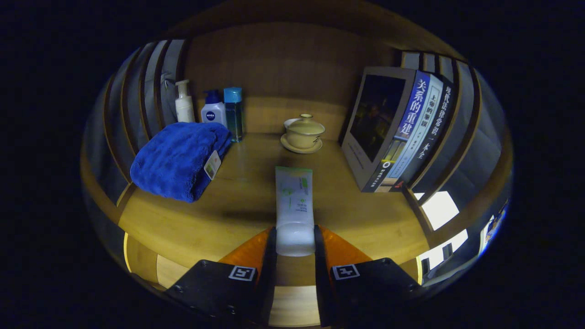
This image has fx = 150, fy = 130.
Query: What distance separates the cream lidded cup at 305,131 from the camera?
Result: 32.2 cm
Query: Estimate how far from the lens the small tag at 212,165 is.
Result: 25.2 cm
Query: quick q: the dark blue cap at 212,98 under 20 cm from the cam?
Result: nope
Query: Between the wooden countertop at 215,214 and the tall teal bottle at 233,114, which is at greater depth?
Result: the tall teal bottle
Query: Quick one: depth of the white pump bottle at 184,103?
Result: 28.3 cm
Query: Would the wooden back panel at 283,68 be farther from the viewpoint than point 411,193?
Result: yep
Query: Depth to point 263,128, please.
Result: 43.4 cm
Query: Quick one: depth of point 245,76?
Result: 31.7 cm
